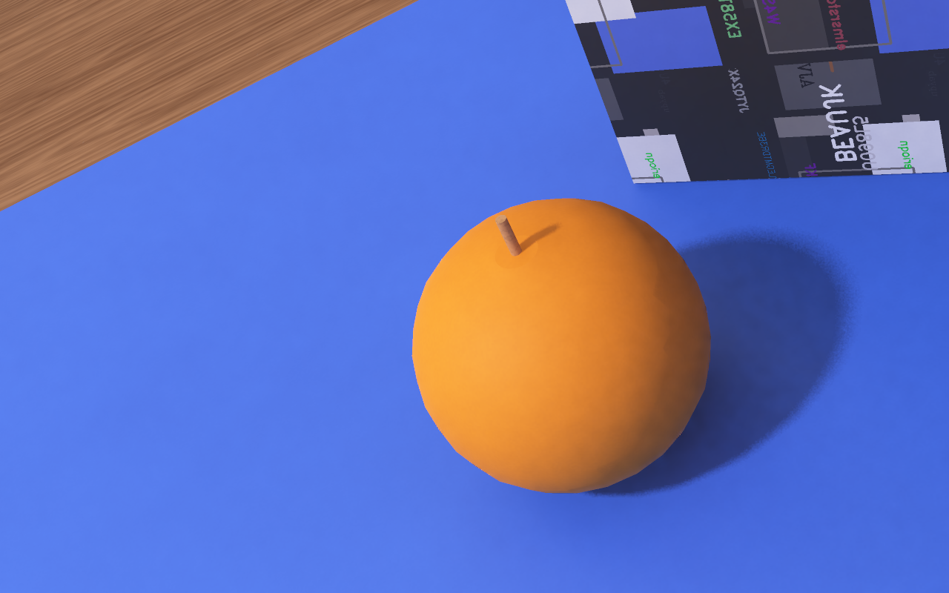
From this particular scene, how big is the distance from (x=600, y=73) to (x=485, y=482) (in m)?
0.112

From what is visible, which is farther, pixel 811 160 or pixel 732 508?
pixel 811 160

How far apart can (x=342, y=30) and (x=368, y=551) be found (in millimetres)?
1558

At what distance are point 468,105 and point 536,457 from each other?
0.183 meters

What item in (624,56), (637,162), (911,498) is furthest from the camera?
(637,162)

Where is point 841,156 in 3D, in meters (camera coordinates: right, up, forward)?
(0.096, 0.037, 0.360)

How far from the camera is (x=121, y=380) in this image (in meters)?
0.415

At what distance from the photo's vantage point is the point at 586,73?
43.7cm

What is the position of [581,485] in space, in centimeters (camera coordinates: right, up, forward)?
(2.4, -4.2, 30.3)

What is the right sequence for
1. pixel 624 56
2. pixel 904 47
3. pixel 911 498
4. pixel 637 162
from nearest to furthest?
pixel 911 498, pixel 904 47, pixel 624 56, pixel 637 162

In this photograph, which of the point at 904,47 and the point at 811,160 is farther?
the point at 811,160

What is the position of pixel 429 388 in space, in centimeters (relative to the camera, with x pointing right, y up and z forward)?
(-1.0, -2.0, 30.3)

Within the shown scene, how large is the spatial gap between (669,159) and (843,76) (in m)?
0.058

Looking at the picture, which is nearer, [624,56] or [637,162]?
[624,56]

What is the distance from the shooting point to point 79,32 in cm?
209.7

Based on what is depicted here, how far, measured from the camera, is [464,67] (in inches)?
18.24

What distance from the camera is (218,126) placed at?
0.493m

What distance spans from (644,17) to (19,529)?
22.2 centimetres

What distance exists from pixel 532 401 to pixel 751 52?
0.116 m

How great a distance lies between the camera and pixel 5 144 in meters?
1.944

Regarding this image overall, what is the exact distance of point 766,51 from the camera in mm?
341

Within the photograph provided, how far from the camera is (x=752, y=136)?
36.5cm

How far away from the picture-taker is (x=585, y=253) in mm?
291
